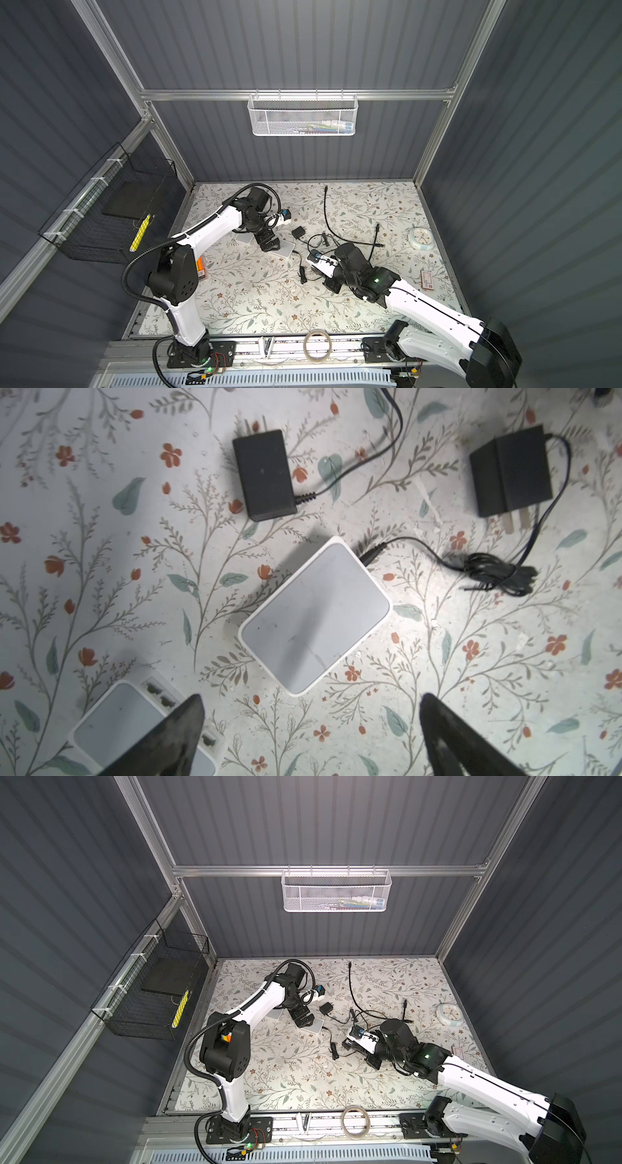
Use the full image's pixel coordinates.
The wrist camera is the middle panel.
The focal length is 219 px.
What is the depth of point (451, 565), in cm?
18.0
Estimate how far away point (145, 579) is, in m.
0.18
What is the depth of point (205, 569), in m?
0.18
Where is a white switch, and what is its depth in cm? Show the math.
Location: (316, 617)
Opposite edges: (264, 668), (366, 570)
Size in pixels = sqrt((366 - 264)**2 + (668 - 570)**2) = 141 px
True size ~ 10.3 cm
Depth = focal length * true size / size in pixels = 219 * 10.3 / 141 = 16.0 cm
